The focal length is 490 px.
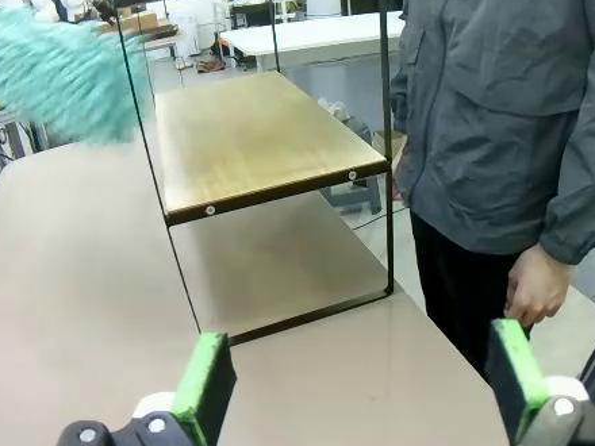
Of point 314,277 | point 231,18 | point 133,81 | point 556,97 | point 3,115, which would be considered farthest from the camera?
point 231,18

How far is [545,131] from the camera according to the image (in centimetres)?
48.7

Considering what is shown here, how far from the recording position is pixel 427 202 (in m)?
0.66

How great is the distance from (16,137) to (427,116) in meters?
2.28

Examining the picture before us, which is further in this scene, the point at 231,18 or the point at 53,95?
the point at 231,18

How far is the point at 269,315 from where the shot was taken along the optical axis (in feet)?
1.71

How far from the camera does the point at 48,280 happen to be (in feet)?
2.01

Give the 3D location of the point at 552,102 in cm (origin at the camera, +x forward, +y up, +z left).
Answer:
(46.1, 12.8, -27.2)

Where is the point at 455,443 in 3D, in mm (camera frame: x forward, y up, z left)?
(358, -183, -125)

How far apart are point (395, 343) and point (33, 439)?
0.37 meters

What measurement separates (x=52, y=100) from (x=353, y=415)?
394mm

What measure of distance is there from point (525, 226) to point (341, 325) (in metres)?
0.26

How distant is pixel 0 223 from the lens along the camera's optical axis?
763 mm

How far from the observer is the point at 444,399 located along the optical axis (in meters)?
0.40

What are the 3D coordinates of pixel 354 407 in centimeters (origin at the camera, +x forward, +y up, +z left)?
(40.7, -16.2, -4.8)

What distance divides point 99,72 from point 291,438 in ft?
1.17

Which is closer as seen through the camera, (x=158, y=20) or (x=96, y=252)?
(x=96, y=252)

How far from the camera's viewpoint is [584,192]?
423mm

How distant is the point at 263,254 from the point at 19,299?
33.9cm

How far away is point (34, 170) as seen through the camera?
37.40 inches

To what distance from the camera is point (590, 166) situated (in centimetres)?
41.6

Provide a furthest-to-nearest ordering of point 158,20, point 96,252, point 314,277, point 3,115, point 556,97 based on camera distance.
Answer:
point 158,20 → point 3,115 → point 96,252 → point 314,277 → point 556,97

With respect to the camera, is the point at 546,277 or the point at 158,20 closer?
the point at 546,277
